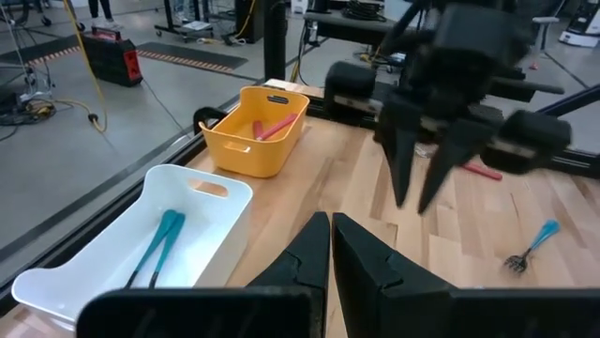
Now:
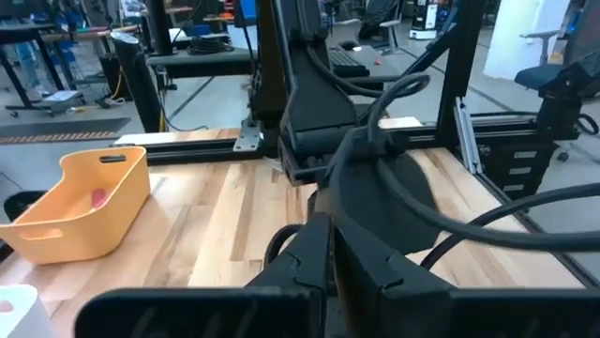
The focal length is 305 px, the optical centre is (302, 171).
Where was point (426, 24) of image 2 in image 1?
[588, 28]
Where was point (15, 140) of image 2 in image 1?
[156, 56]
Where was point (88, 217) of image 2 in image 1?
[271, 144]
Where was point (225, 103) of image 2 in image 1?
hidden
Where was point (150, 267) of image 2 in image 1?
[303, 199]
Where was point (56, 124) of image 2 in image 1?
[187, 49]
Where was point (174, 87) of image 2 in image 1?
[317, 44]
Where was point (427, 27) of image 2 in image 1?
[588, 32]
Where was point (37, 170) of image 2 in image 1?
[168, 86]
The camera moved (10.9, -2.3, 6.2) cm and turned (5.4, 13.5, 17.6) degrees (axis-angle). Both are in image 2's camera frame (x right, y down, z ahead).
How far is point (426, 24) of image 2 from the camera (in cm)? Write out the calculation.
Same point in image 1: (588, 28)
Lens distortion: small
Without the rotation = (588, 28) rotated by (-5.4, -13.5, -17.6) degrees = (429, 24)
Disparity in x = 429 - 426 = 3 px, too small to triangulate
Estimated depth ≈ 560.9 cm
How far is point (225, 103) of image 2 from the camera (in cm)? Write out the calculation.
Same point in image 1: hidden, so can't triangulate
Estimated depth ≈ 359.3 cm
